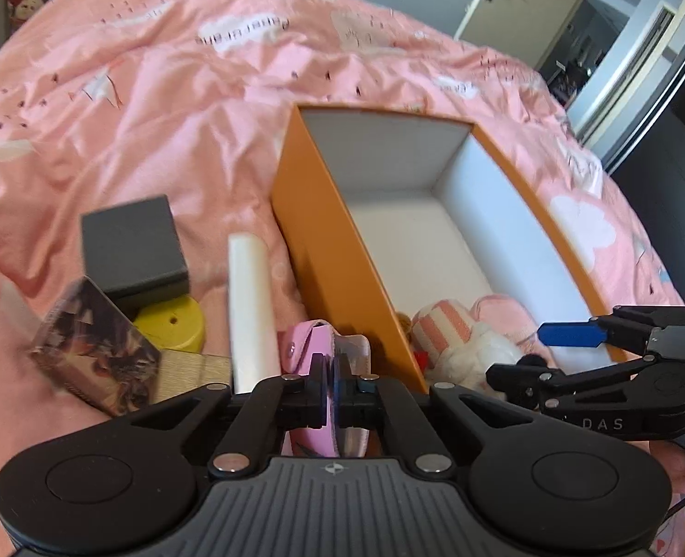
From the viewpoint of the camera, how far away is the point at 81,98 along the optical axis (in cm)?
28.9

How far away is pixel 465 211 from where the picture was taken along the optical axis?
391 millimetres

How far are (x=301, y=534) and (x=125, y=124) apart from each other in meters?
0.39

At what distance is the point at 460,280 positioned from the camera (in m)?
0.37

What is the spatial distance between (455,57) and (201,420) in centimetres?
118.9

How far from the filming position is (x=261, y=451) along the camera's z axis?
0.06 m

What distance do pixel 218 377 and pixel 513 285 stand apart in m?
0.31

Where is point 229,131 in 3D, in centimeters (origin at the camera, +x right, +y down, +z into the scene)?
(-11.6, -15.2, 31.9)

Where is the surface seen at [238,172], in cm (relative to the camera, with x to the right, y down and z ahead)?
(-10.0, -10.2, 31.1)

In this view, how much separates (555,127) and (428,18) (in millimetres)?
1325

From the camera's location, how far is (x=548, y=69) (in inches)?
129.24

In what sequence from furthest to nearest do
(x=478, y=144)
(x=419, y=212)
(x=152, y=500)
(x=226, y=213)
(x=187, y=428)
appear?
(x=419, y=212) > (x=478, y=144) > (x=226, y=213) > (x=187, y=428) > (x=152, y=500)

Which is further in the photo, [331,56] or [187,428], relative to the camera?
[331,56]

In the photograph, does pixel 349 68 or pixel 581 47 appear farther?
pixel 581 47

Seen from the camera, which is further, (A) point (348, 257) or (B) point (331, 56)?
(B) point (331, 56)

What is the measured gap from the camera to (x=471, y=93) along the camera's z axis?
0.70 metres

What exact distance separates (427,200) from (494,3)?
2.02 m

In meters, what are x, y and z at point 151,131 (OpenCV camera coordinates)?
(-0.189, -0.147, 0.283)

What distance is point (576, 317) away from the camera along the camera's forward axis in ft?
0.90

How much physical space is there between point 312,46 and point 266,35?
86 millimetres

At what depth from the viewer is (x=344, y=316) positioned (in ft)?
0.73

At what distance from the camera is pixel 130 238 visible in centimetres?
20.6

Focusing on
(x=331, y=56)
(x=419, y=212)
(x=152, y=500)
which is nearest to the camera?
(x=152, y=500)
